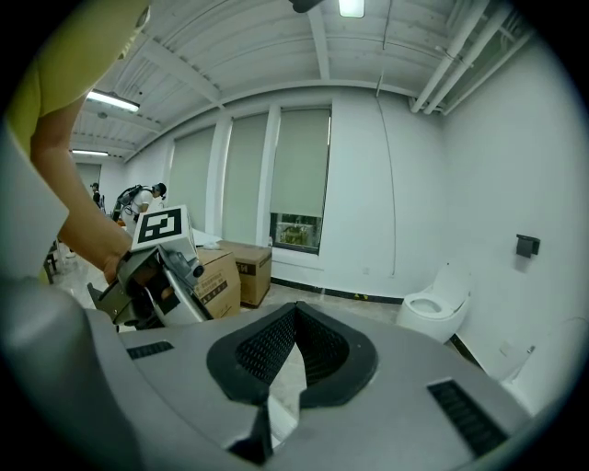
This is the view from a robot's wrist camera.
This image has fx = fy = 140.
What's the depth to pixel (246, 160)?
=> about 1.87 m
how far apart pixel (416, 232) and pixel (205, 170)
=> about 3.21 m
Quick one: depth of pixel (352, 267)?
=> about 1.57 m
closest to cam between pixel (205, 170) and pixel (413, 313)?
=> pixel (413, 313)
Depth to pixel (178, 239), please.
=> about 0.12 m
